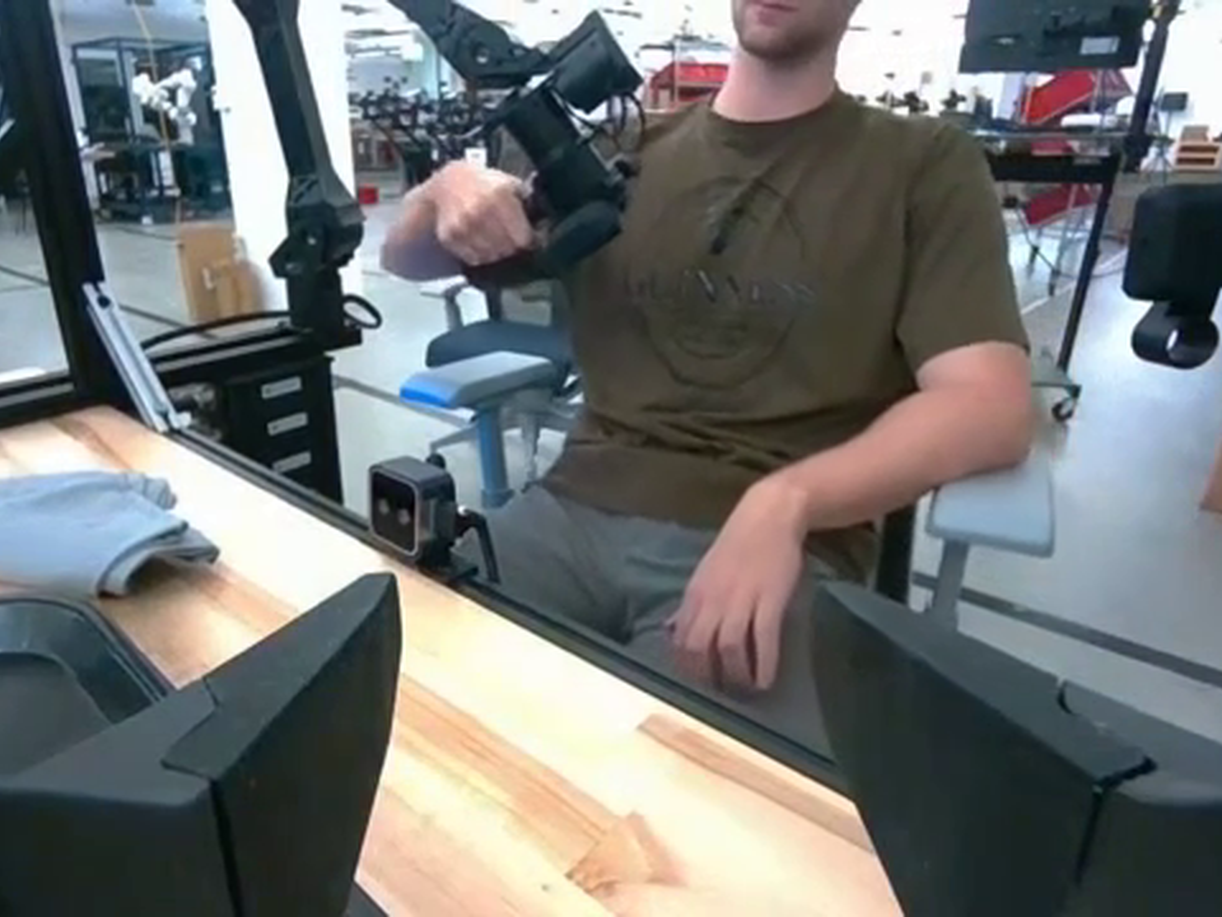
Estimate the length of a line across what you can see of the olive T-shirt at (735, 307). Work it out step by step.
Actual size ~ 37.1 cm
Opposite edges: (567, 288), (1025, 340)
Size in pixels = sqrt((1025 - 567)**2 + (340 - 288)**2) = 461 px
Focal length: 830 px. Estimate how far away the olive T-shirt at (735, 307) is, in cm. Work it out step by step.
Depth = focal length * actual size / size in pixels = 830 * 37.1 / 461 = 66.8 cm
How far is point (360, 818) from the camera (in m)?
0.090
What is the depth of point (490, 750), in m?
0.334
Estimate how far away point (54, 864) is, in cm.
4.1
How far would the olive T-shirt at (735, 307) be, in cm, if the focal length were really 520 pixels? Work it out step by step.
Depth = focal length * actual size / size in pixels = 520 * 37.1 / 461 = 41.8 cm
